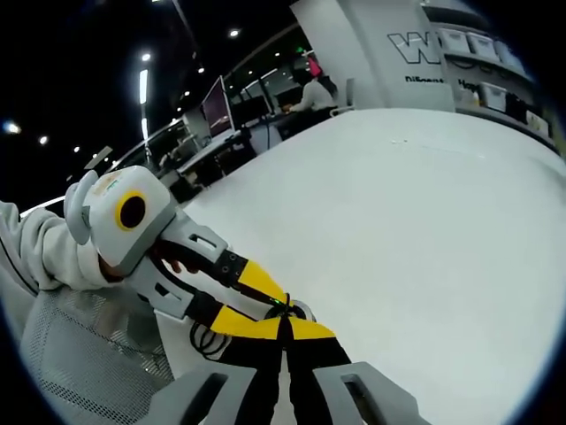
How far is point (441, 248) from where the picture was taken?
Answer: roughly 13.7 cm
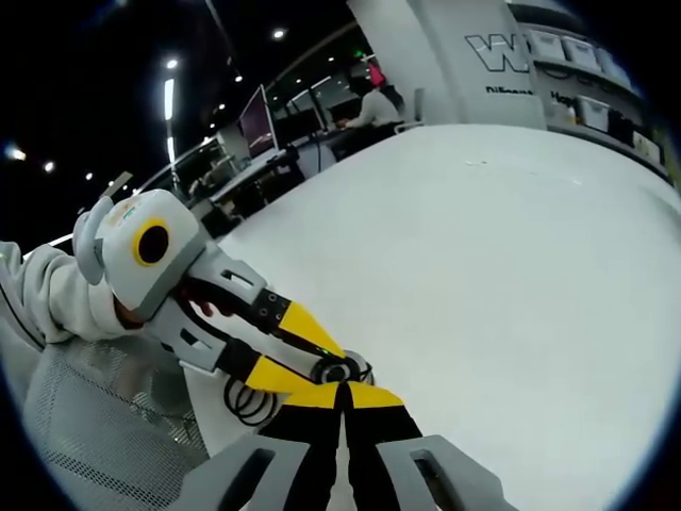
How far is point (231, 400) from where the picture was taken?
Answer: roughly 16.1 cm
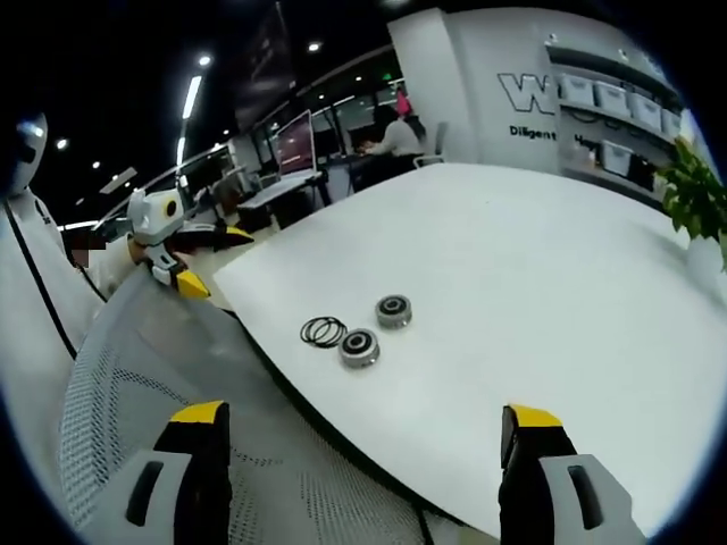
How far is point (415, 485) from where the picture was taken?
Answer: roughly 13.1 cm
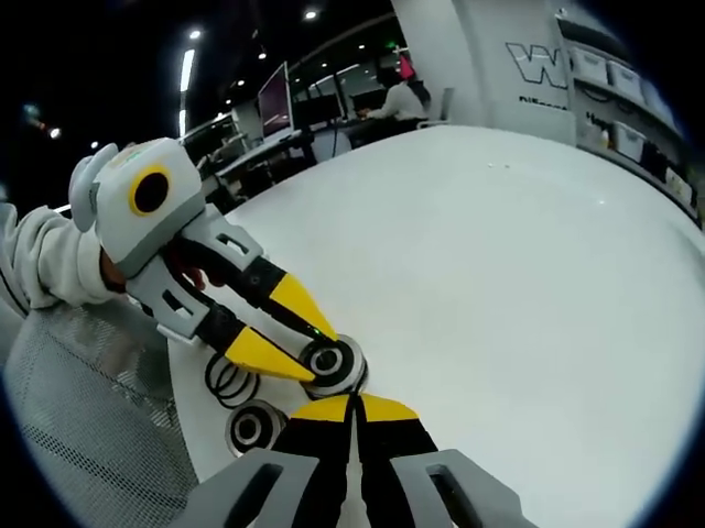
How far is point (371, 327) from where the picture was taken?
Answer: roughly 16.2 cm
